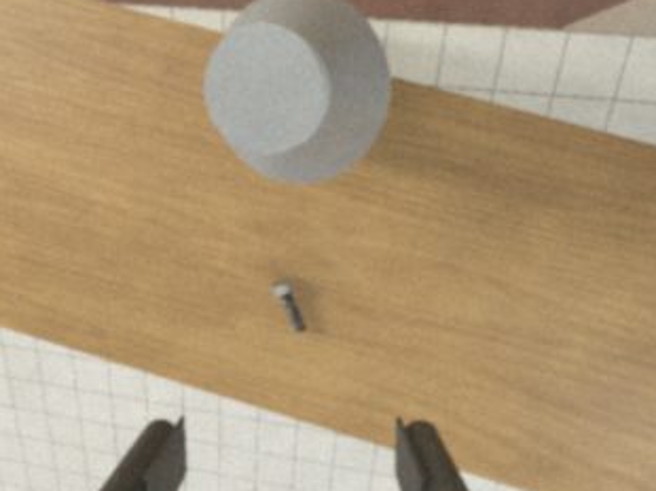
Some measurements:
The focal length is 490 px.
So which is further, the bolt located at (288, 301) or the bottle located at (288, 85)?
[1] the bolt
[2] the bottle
1
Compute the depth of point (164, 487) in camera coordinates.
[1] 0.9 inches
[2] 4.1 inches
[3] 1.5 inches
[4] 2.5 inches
2
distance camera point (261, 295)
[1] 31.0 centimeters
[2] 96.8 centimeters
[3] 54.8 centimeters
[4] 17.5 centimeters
1
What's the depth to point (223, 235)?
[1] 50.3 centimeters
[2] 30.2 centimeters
2
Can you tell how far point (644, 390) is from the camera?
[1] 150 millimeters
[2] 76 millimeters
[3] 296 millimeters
3
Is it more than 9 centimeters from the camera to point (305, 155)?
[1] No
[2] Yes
2
